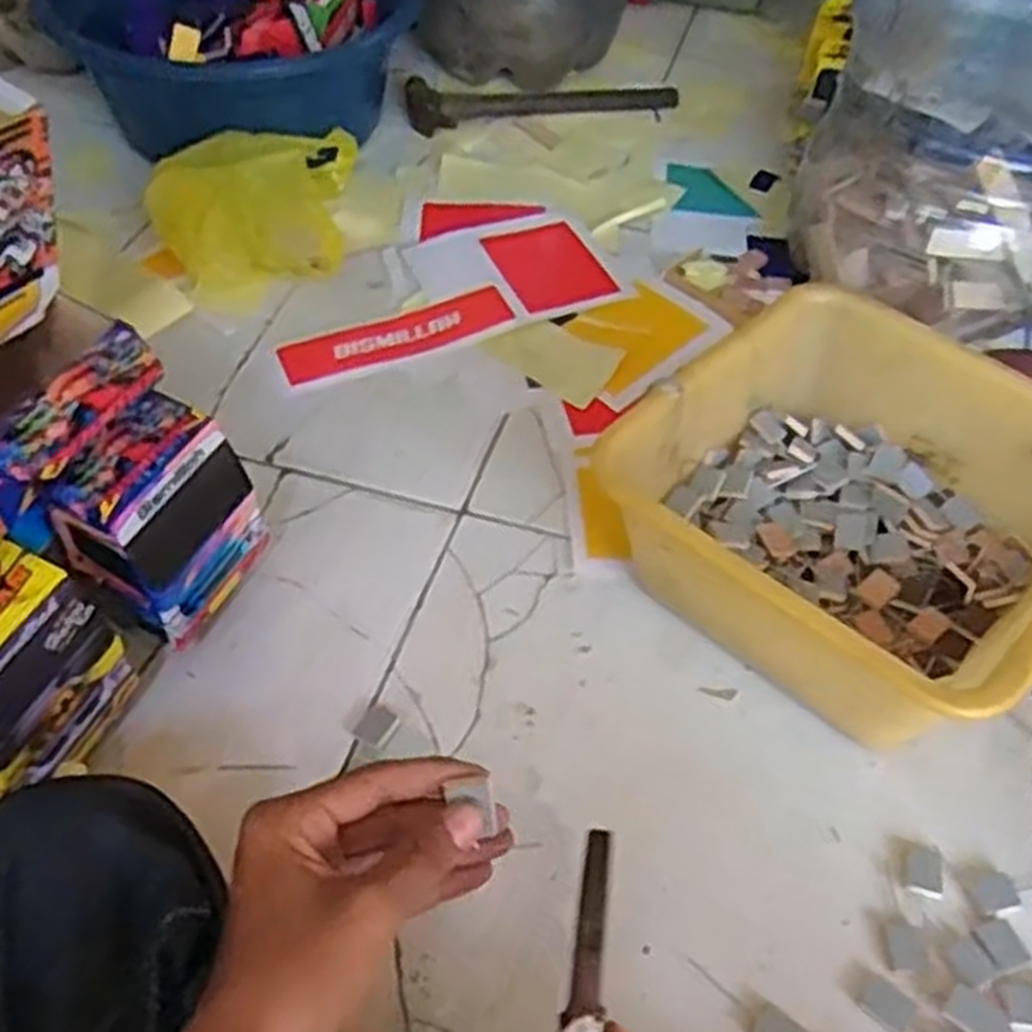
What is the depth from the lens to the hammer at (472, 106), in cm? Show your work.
Opposite edges: (403, 98), (676, 108)
Physical size parallel to the image plane ≈ 29.3 cm
Apparent size = √((676 - 403)² + (108 - 98)²) = 273 px
Focal length ≈ 1040 px
Depth = focal length · physical size / apparent size = 1040 · 29.3 / 273 = 111.6 cm
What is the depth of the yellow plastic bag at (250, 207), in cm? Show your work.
Opposite edges: (143, 191), (343, 190)
Physical size parallel to the image plane ≈ 17.3 cm
Apparent size = √((343 - 143)² + (191 - 190)²) = 200 px
Depth = focal length · physical size / apparent size = 1040 · 17.3 / 200 = 90.0 cm
